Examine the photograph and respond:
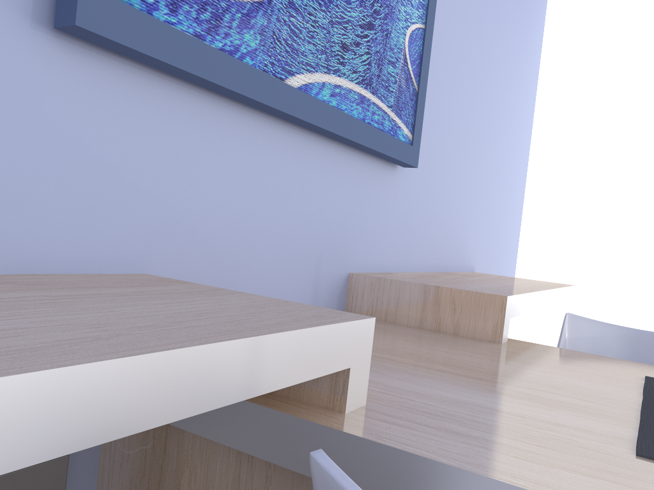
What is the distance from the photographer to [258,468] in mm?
799

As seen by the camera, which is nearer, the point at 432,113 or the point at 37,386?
the point at 37,386

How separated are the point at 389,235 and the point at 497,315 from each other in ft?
1.77

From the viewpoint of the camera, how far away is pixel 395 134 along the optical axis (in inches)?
66.3

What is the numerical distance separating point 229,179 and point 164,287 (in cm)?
39

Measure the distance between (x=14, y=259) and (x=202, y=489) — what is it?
1.43ft

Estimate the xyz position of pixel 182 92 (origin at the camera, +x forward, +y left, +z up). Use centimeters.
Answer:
(105, 27, 28)

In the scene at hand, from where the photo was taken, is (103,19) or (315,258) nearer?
(103,19)

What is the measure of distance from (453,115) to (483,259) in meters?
0.91

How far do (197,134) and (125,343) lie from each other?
70cm

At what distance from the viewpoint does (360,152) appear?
65.2 inches

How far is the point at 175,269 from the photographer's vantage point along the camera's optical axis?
108 centimetres

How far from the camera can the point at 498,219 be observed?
3.06 m

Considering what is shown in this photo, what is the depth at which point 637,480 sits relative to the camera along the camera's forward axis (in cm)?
62

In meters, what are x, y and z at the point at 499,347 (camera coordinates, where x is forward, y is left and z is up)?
(1.38, -0.42, -0.25)

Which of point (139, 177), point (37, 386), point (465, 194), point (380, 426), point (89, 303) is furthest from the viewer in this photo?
point (465, 194)

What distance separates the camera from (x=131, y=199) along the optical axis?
97 centimetres

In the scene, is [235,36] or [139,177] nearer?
[139,177]

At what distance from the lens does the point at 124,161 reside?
952 mm

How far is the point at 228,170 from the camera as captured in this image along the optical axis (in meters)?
1.18

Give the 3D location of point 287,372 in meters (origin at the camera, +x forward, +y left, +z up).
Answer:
(0.61, 0.04, -0.14)

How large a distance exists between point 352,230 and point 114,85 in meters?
0.88

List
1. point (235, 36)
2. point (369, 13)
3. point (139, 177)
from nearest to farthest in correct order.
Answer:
1. point (139, 177)
2. point (235, 36)
3. point (369, 13)
